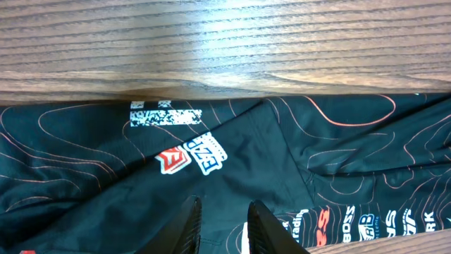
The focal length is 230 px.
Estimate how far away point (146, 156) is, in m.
0.18
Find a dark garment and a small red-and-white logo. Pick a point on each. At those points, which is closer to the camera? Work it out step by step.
Dark garment: at (340, 159), depth ≈ 21.4 cm
Small red-and-white logo: at (174, 159), depth ≈ 18.1 cm
Compare the depths: 18.1 < 21.4
Closer to the camera: small red-and-white logo
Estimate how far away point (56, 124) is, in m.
0.15
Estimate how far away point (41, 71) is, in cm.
16.0
